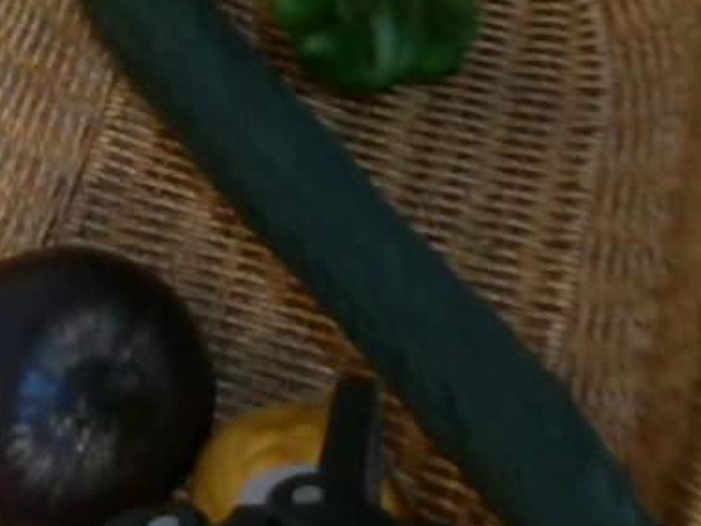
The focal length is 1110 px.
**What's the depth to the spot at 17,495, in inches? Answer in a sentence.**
The distance from the camera to the spot at 17,495 is 11.9 in.

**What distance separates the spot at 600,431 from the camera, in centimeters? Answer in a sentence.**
The z-distance from the camera to the spot at 600,431 is 33.2 cm.

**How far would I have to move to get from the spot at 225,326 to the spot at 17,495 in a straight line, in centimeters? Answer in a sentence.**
Between the spot at 225,326 and the spot at 17,495, the distance is 9.3 cm.

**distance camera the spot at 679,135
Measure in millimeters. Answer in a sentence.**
From the lens, the spot at 679,135 is about 351 mm away.

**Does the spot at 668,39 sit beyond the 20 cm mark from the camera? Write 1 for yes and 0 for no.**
1

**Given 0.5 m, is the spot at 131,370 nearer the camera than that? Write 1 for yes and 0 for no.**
1

